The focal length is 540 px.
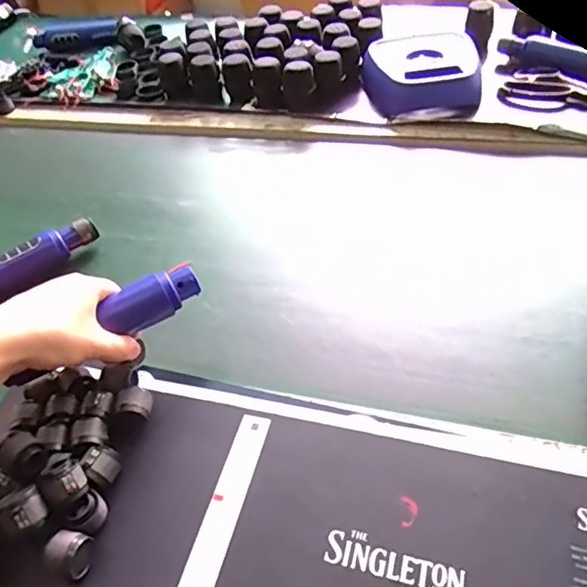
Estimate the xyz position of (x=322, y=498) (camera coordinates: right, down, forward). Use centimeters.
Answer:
(2.1, 15.0, 39.9)

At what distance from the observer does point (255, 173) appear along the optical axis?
71.8 centimetres

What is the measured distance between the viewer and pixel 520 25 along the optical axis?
2.753ft

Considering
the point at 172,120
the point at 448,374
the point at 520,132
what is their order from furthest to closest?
the point at 172,120, the point at 520,132, the point at 448,374

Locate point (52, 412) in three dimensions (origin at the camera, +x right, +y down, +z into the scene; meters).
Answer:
(-0.200, 0.098, 0.450)

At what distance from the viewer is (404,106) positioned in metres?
0.747

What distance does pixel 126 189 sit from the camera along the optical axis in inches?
27.50

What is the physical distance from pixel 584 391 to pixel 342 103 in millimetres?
542

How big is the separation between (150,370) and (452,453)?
0.271m

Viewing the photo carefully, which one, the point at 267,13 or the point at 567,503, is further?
the point at 267,13

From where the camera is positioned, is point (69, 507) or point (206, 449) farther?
point (206, 449)

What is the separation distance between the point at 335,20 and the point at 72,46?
51.3 cm

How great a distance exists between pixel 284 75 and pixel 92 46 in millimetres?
484

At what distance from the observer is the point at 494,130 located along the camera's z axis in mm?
695

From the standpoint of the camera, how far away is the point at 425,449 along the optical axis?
0.416 metres

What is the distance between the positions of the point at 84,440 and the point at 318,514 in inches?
7.49

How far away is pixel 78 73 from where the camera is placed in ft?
3.070

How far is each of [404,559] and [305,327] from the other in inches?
9.15

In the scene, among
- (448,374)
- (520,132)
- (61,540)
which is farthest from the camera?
(520,132)

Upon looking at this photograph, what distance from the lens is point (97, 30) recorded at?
1.040m

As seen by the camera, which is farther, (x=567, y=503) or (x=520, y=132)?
(x=520, y=132)

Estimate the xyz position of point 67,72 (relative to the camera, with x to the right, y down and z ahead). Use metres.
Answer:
(-0.391, -0.384, 0.942)

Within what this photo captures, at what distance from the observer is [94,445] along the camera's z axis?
427mm
